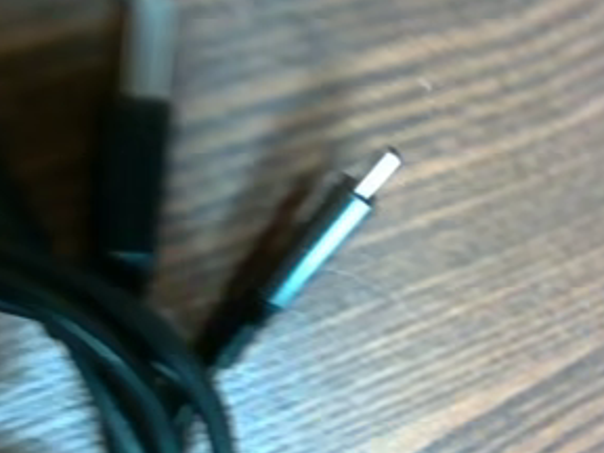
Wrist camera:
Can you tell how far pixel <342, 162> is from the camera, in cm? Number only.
11.4
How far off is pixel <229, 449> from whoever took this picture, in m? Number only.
0.111
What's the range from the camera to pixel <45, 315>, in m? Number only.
0.088
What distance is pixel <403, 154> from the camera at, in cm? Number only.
11.8
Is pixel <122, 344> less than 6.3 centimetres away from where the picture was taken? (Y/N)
N.
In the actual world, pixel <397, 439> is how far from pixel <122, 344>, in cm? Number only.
6.9
